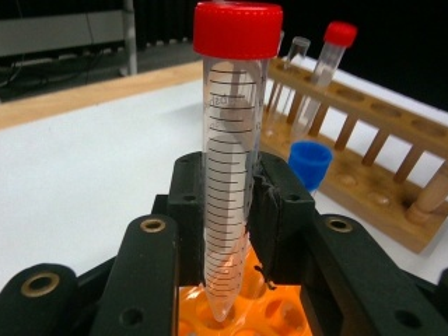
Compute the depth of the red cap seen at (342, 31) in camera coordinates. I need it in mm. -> Depth: 220 mm.
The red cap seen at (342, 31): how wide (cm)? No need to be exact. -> Around 2 cm, I'd say.
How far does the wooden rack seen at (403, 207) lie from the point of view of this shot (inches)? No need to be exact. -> Roughly 10 in.
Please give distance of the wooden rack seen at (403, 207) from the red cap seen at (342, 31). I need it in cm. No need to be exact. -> approx 15 cm
